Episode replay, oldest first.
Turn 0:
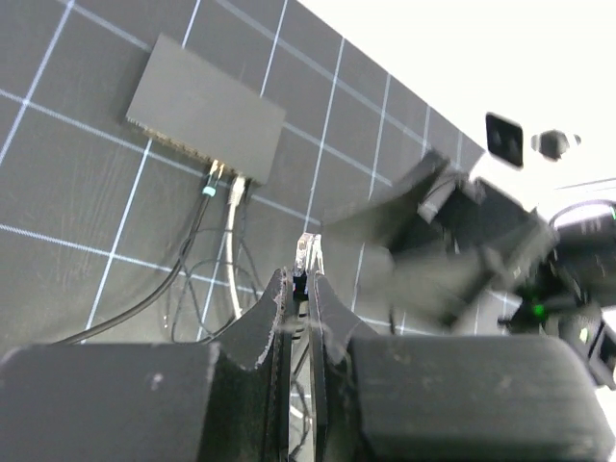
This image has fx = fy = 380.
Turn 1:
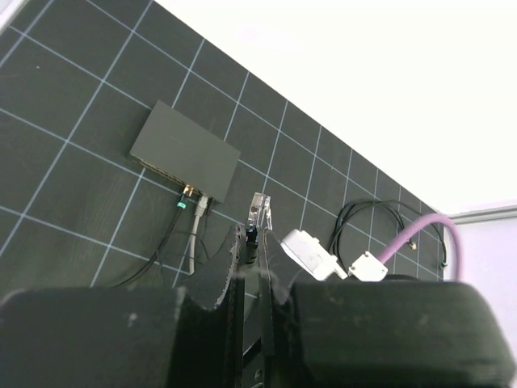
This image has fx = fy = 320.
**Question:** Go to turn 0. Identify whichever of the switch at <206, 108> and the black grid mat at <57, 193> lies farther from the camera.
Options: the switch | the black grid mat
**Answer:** the switch

